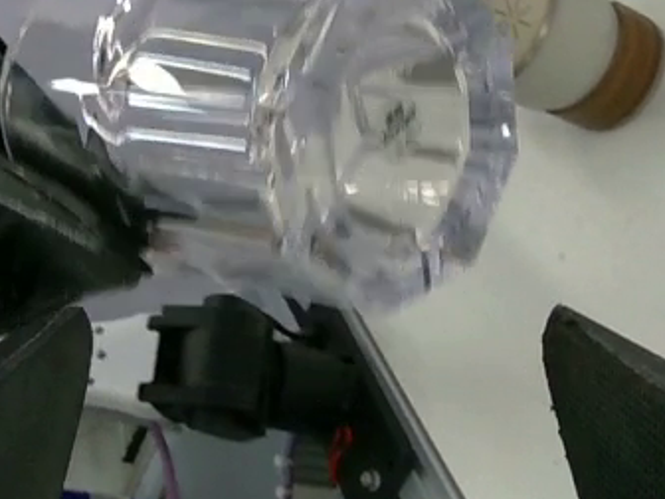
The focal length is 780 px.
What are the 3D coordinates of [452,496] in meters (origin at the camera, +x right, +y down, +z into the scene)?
(0.070, 0.144, 0.465)

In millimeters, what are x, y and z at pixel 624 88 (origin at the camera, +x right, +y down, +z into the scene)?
(148, -82, 393)

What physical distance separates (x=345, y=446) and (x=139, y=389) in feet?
0.486

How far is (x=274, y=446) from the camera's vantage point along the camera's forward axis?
68.0 cm

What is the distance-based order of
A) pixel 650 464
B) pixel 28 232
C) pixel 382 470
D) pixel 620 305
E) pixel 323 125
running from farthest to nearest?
pixel 382 470 > pixel 620 305 > pixel 28 232 > pixel 323 125 > pixel 650 464

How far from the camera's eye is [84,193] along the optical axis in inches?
6.46

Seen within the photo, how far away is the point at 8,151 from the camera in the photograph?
17.5cm

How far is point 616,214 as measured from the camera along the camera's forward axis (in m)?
0.406

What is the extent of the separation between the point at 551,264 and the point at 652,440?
0.349 meters

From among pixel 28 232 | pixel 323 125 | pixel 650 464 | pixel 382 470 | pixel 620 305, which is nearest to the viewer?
pixel 650 464

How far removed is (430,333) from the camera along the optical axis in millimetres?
526

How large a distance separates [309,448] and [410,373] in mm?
94

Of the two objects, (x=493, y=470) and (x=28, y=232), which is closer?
(x=28, y=232)

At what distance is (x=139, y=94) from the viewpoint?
0.468ft

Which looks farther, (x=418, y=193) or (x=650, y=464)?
(x=418, y=193)

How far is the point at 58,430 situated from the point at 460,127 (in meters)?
0.084

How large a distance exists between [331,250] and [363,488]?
418mm

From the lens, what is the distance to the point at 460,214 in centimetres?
13.3

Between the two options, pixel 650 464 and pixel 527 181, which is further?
pixel 527 181

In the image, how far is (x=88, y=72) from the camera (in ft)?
0.500

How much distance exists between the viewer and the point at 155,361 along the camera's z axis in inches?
20.34

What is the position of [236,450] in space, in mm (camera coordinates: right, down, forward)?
(-91, 190, 747)

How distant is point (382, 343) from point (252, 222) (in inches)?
17.47
